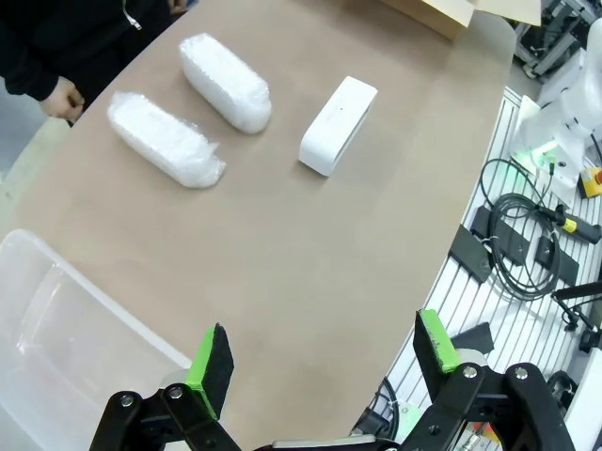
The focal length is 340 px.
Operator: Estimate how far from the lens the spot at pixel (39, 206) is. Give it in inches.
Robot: 16.2 in
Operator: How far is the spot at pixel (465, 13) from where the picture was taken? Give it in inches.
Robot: 17.2 in
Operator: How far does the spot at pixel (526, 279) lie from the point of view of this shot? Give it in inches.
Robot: 24.1 in
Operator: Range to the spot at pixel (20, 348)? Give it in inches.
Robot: 14.0 in
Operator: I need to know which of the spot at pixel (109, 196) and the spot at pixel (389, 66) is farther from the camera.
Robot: the spot at pixel (389, 66)
